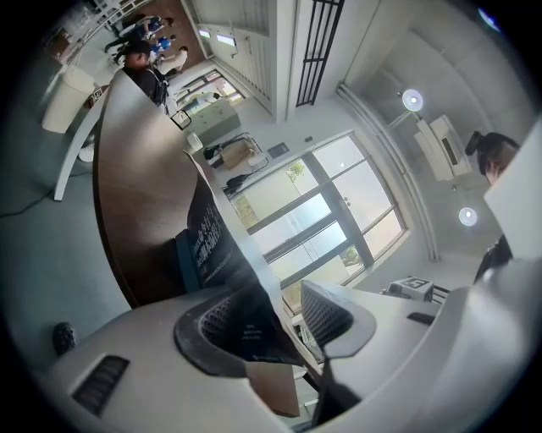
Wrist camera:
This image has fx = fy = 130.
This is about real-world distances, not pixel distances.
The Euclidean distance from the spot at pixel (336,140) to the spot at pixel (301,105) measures 142 cm.
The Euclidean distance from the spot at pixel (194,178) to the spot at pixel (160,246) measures 41 cm.
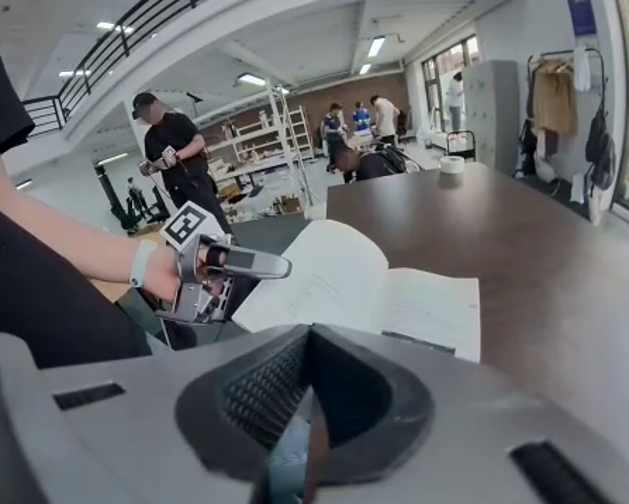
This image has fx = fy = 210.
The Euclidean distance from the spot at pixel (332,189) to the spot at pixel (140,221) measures 637 cm.
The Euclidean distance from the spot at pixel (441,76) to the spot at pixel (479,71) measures 304 cm.
